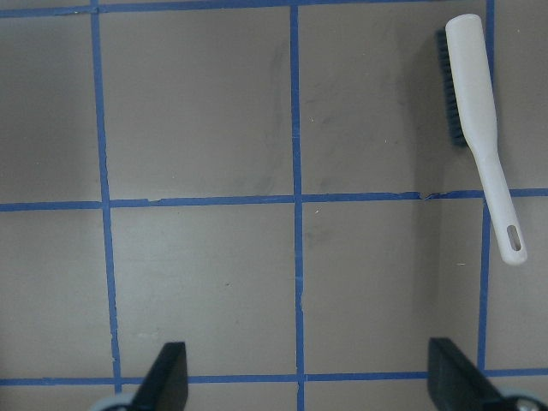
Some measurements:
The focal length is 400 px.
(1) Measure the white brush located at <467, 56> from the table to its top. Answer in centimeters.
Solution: It's 8.8 cm tall.
